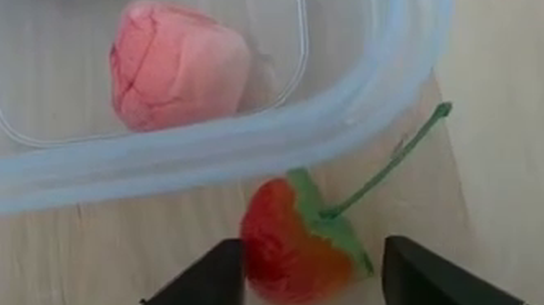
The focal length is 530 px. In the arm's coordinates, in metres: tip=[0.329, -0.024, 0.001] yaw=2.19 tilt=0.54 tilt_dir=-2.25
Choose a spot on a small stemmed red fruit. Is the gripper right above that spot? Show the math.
Small stemmed red fruit: pixel (303, 250)
Going straight down, the gripper lands at: (312, 258)
Error right in the picture ~ -0.001 m
Error up in the picture ~ 0.001 m
Picture right, in the arm's axes = (cos(yaw), sin(yaw)) = (cos(2.19), sin(2.19)) = (-0.580, 0.814)
Picture up, in the arm's axes = (-sin(yaw), cos(yaw)) = (-0.814, -0.580)
Move = error right * picture right + error up * picture up = -0.001 * (-0.580, 0.814) + 0.001 * (-0.814, -0.580) = (0.000, -0.001) m
Target = tip + move = (0.329, -0.024) + (0.000, -0.001) = (0.329, -0.025) m
Length of the move = sqrt(0.000**2 + (-0.001)**2) = 0.001 m
Lined up (within 0.02 m)? 0.001 < 0.02, so yes
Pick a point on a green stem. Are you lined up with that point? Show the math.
Green stem: pixel (443, 110)
Going straight down, the gripper lands at: (312, 258)
Error right in the picture ~ 0.028 m
Error up in the picture ~ 0.031 m
Picture right, in the arm's axes = (cos(yaw), sin(yaw)) = (cos(2.19), sin(2.19)) = (-0.580, 0.814)
Picture up, in the arm's axes = (-sin(yaw), cos(yaw)) = (-0.814, -0.580)
Move = error right * picture right + error up * picture up = 0.028 * (-0.580, 0.814) + 0.031 * (-0.814, -0.580) = (-0.041, 0.005) m
Target = tip + move = (0.329, -0.024) + (-0.041, 0.005) = (0.288, -0.019) m
Length of the move = sqrt((-0.041)**2 + 0.005**2) = 0.041 m
Lined up (within 0.02 m)? 0.041 >= 0.02, so no
